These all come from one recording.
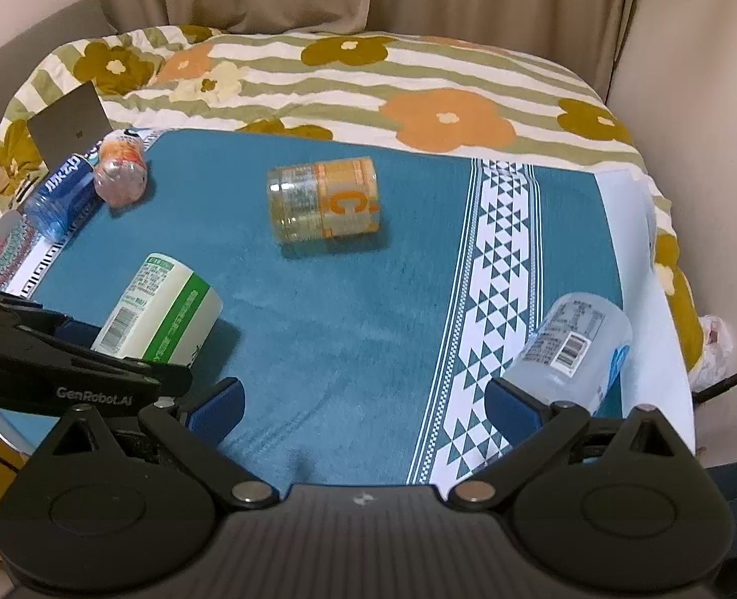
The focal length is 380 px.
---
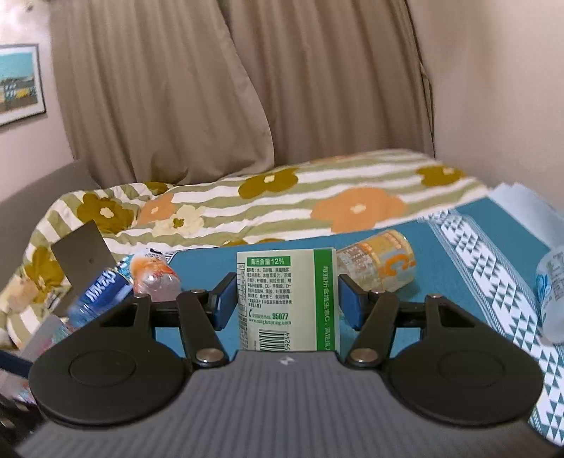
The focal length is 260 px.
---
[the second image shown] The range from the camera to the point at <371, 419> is 4 cm.
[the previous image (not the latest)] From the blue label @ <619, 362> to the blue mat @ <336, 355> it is 18 cm.
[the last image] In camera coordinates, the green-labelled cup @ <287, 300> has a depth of 11 cm.
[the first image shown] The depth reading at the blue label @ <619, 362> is 18 cm.
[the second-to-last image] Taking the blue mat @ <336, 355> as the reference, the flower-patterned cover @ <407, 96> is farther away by 53 cm.
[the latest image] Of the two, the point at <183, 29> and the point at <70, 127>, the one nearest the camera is the point at <183, 29>.
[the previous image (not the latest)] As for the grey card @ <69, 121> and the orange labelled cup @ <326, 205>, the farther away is the grey card.
